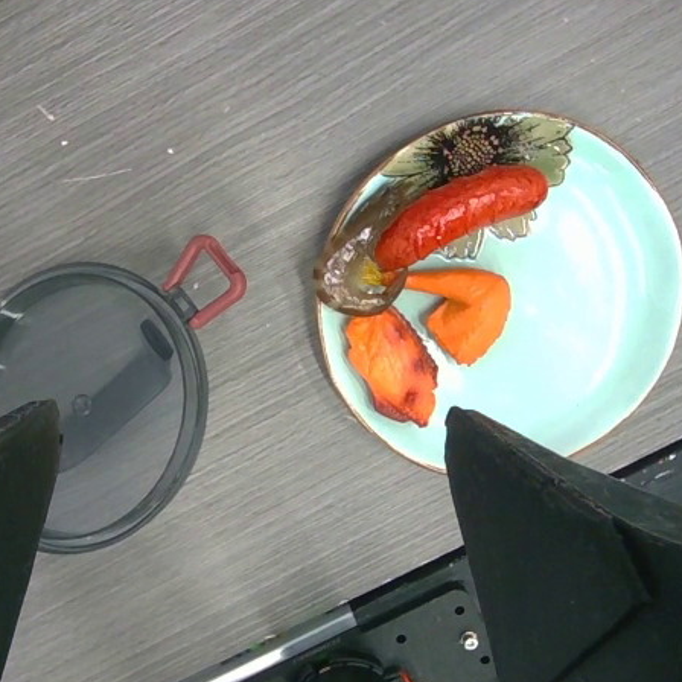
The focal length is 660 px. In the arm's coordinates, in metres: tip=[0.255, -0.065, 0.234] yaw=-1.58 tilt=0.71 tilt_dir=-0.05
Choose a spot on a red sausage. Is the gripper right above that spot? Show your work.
Red sausage: at (487, 197)
Where the gripper would land: (243, 305)
Error right in the picture ≈ 0.121 m
Error up in the picture ≈ 0.058 m
Picture right, in the arm's axes = (cos(yaw), sin(yaw)) = (cos(-1.58), sin(-1.58)) = (-0.009, -1.000)
Picture up, in the arm's axes = (-sin(yaw), cos(yaw)) = (1.000, -0.009)
Move = error right * picture right + error up * picture up = 0.121 * (-0.009, -1.000) + 0.058 * (1.000, -0.009) = (0.057, -0.122) m
New position = tip + move = (0.255, -0.065) + (0.057, -0.122) = (0.312, -0.187) m
Distance to move = sqrt(0.057^2 + (-0.122)^2) = 0.135 m
Lined up (within 0.02 m)? 0.135 >= 0.02, so no
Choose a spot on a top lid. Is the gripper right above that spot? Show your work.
Top lid: at (84, 341)
Where the gripper would land: (243, 305)
Error right in the picture ≈ -0.089 m
Error up in the picture ≈ -0.019 m
Picture right, in the arm's axes = (cos(yaw), sin(yaw)) = (cos(-1.58), sin(-1.58)) = (-0.009, -1.000)
Picture up, in the arm's axes = (-sin(yaw), cos(yaw)) = (1.000, -0.009)
Move = error right * picture right + error up * picture up = -0.089 * (-0.009, -1.000) + (-0.019) * (1.000, -0.009) = (-0.018, 0.089) m
New position = tip + move = (0.255, -0.065) + (-0.018, 0.089) = (0.237, 0.024) m
Distance to move = sqrt((-0.018)^2 + 0.089^2) = 0.091 m
Lined up (within 0.02 m)? 0.091 >= 0.02, so no
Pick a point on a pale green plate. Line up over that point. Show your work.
Pale green plate: at (586, 258)
Where the gripper would land: (243, 305)
Error right in the picture ≈ 0.190 m
Error up in the picture ≈ 0.027 m
Picture right, in the arm's axes = (cos(yaw), sin(yaw)) = (cos(-1.58), sin(-1.58)) = (-0.009, -1.000)
Picture up, in the arm's axes = (-sin(yaw), cos(yaw)) = (1.000, -0.009)
Move = error right * picture right + error up * picture up = 0.190 * (-0.009, -1.000) + 0.027 * (1.000, -0.009) = (0.025, -0.190) m
New position = tip + move = (0.255, -0.065) + (0.025, -0.190) = (0.280, -0.255) m
Distance to move = sqrt(0.025^2 + (-0.190)^2) = 0.192 m
Lined up already (within 0.02 m)? 0.192 >= 0.02, so no
